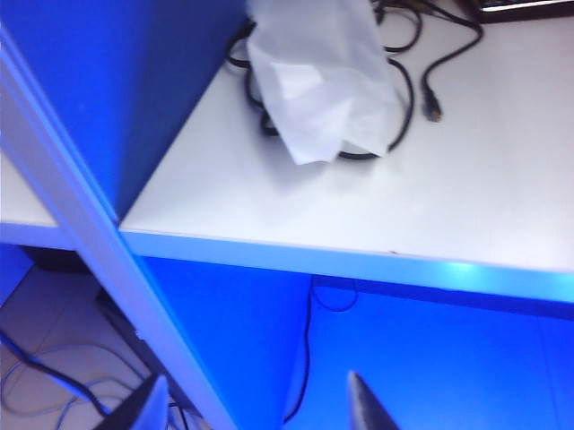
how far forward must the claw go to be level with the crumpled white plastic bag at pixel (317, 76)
258mm.

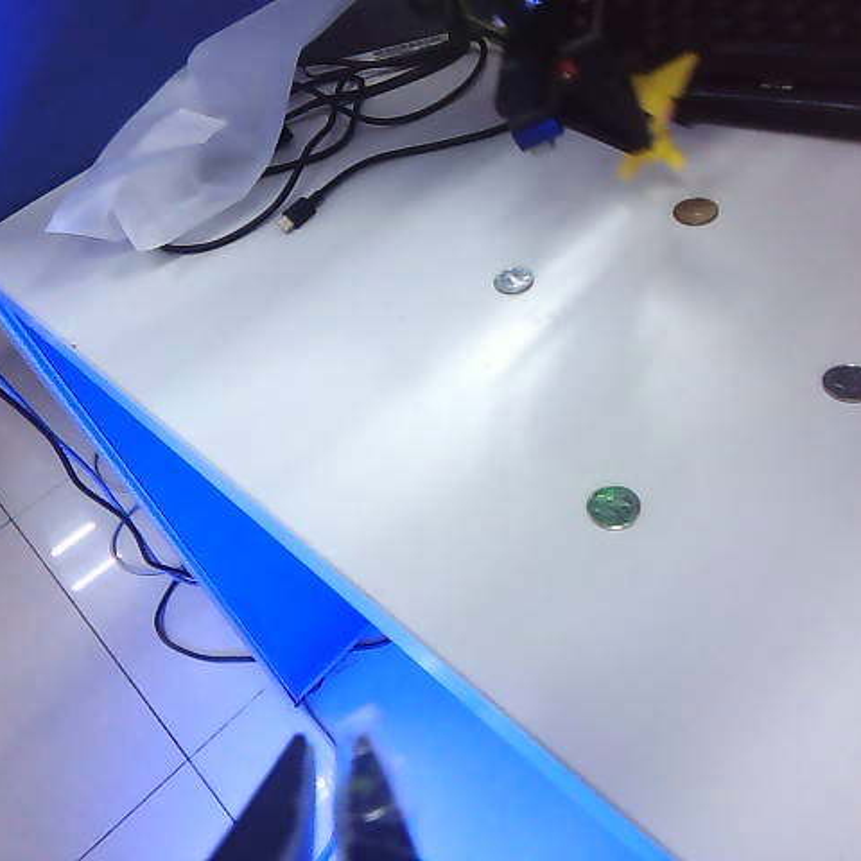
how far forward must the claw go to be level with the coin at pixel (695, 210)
334mm.

